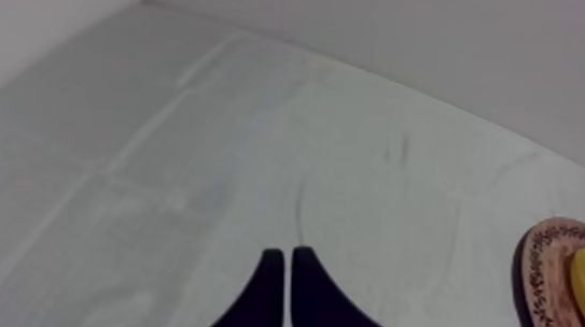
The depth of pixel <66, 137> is 39.3 cm.
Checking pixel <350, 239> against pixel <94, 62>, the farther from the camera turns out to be pixel <94, 62>.
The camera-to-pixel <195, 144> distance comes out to 43.1 cm.
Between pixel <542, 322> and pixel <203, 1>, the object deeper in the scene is pixel <203, 1>.
